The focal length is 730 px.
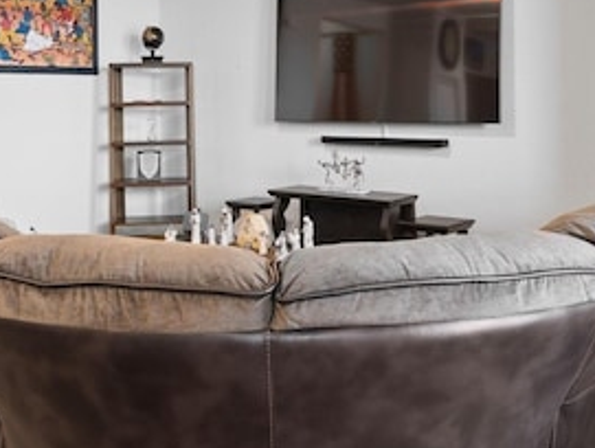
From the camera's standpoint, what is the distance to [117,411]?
146 centimetres

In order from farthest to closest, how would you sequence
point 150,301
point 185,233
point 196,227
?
1. point 185,233
2. point 196,227
3. point 150,301

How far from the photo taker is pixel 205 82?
5.85 meters

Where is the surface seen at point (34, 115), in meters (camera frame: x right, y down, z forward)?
(-1.97, -0.82, 5.31)

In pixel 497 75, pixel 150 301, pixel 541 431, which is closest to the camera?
pixel 150 301

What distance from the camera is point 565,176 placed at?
4139mm

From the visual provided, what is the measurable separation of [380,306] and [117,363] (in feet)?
1.65

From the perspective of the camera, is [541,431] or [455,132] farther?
[455,132]

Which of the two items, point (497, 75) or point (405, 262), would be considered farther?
point (497, 75)

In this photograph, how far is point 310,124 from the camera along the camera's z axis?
17.1 ft

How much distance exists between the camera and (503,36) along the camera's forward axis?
13.8ft

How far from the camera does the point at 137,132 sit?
601 centimetres

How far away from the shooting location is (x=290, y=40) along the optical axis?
5181mm

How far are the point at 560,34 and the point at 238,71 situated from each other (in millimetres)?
2535

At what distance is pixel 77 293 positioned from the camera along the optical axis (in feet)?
4.66

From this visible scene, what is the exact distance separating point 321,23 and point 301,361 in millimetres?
3974

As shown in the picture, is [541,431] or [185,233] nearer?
[541,431]

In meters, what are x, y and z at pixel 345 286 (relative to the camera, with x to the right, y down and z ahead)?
(0.09, 0.11, 1.38)

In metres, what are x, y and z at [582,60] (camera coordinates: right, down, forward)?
(1.56, -0.90, 3.95)

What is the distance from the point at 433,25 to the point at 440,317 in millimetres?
3377

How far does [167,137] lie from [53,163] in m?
1.01

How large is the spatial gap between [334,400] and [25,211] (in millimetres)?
4505

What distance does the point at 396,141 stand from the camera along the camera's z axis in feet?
15.6
